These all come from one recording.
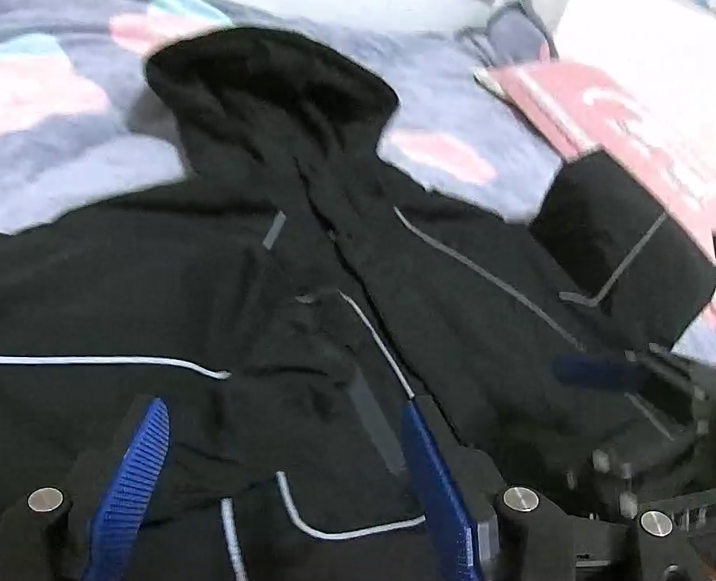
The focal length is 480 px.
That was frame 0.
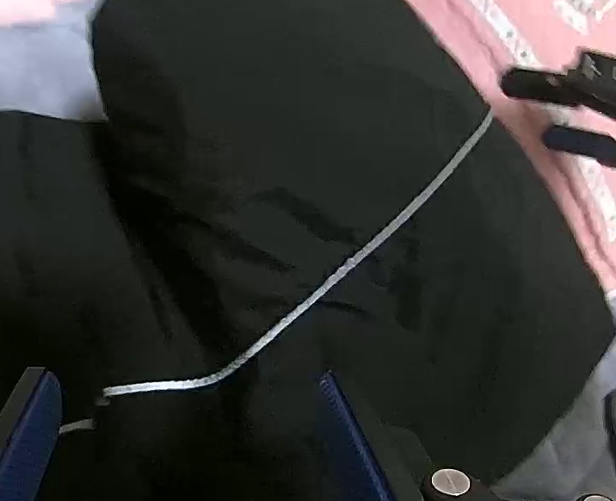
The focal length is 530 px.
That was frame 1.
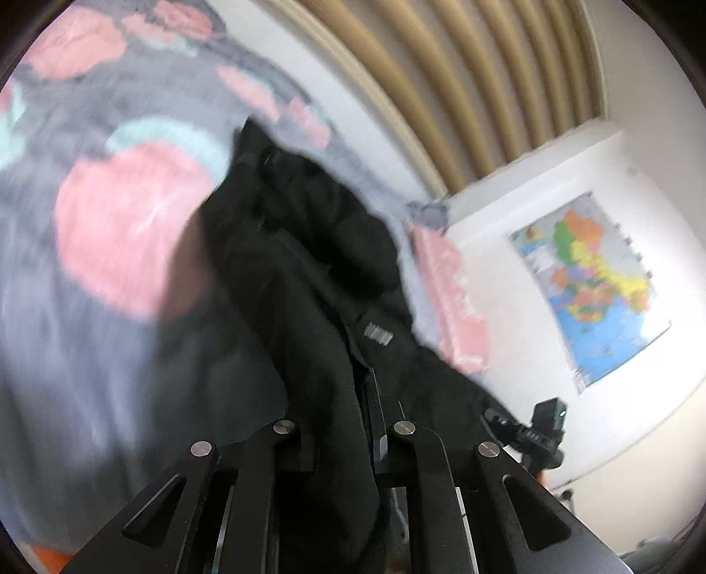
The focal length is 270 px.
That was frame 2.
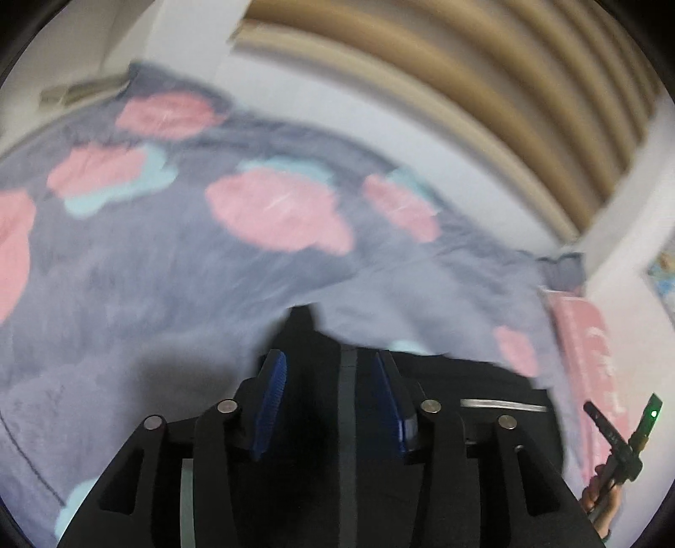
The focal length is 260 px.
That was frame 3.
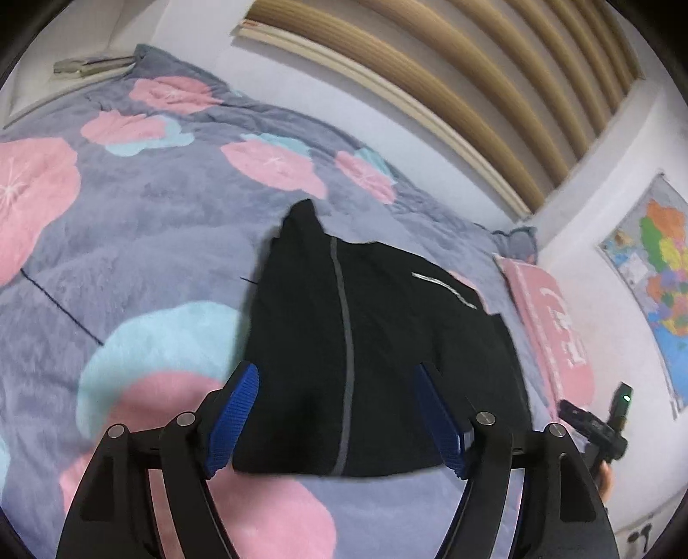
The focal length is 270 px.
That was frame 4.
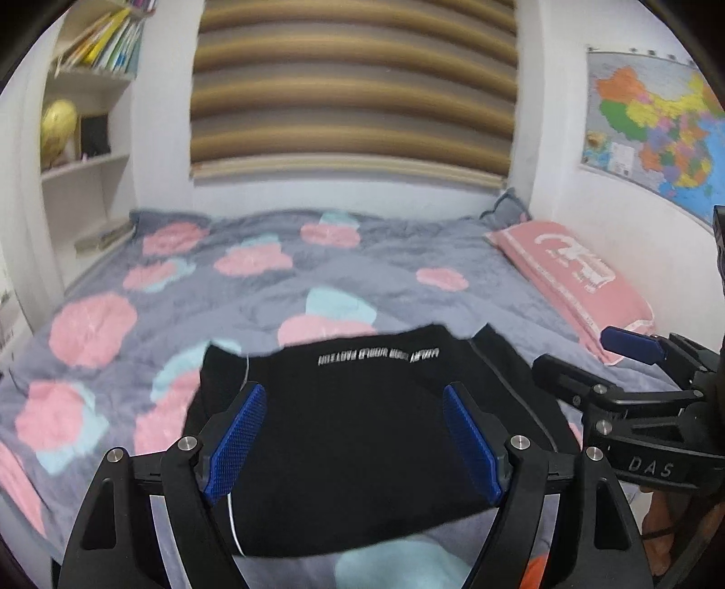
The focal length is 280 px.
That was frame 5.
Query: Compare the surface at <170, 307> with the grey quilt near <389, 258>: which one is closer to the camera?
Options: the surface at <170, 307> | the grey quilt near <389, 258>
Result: the surface at <170, 307>
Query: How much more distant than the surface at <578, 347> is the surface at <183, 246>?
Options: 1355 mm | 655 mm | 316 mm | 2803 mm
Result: 316 mm
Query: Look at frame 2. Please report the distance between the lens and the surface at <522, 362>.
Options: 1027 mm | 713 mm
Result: 1027 mm
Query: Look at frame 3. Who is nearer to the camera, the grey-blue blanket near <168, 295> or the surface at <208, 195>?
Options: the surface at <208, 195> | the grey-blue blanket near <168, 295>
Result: the grey-blue blanket near <168, 295>
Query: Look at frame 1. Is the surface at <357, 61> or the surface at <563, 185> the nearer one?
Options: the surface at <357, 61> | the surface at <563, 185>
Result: the surface at <357, 61>
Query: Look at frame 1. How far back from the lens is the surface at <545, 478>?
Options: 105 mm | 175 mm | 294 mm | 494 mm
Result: 294 mm
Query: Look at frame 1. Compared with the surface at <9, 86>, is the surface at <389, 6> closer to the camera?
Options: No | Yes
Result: Yes
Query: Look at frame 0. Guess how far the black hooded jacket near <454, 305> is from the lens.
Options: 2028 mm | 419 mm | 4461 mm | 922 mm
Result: 419 mm
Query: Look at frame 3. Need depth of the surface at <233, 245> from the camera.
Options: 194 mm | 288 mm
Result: 288 mm
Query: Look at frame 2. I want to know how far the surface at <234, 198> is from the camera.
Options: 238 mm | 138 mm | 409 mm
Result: 238 mm
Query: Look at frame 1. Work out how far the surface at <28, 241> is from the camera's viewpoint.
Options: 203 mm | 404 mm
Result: 203 mm
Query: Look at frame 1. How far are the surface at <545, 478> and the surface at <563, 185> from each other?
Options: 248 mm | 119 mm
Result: 248 mm
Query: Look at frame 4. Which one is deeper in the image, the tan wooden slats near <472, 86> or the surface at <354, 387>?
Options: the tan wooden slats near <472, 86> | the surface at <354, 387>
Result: the tan wooden slats near <472, 86>
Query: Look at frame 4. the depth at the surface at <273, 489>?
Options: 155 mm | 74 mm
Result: 155 mm
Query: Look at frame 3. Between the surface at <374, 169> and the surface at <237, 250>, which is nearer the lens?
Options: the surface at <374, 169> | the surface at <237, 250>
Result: the surface at <237, 250>
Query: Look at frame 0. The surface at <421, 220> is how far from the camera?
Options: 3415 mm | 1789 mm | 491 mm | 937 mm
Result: 491 mm
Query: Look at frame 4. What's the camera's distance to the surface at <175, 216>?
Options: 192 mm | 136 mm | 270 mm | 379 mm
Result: 270 mm
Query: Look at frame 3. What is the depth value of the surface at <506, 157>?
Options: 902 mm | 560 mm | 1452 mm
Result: 560 mm
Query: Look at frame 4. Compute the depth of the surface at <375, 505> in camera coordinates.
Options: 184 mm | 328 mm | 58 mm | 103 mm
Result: 184 mm
